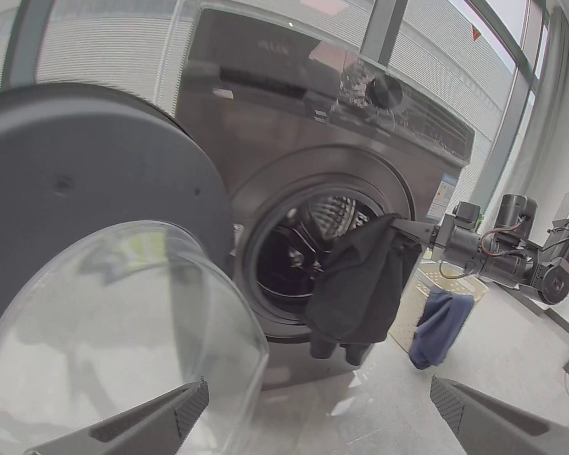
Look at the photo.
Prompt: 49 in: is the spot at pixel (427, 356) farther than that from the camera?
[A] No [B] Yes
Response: A

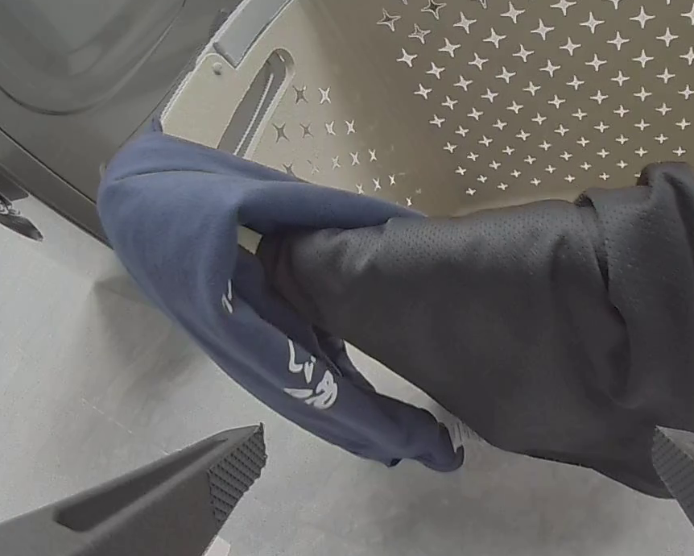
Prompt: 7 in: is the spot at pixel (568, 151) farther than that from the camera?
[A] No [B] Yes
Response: B

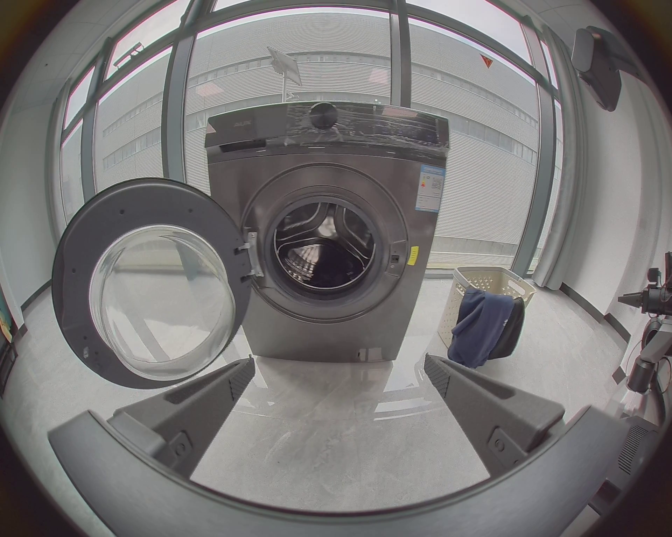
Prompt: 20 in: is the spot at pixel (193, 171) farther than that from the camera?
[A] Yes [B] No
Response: A

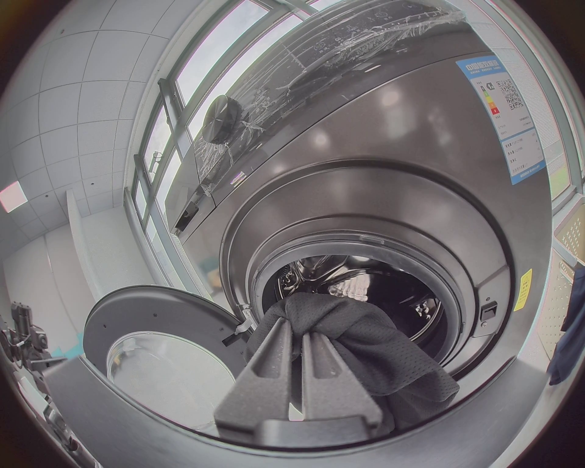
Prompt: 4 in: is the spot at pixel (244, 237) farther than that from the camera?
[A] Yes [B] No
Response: A

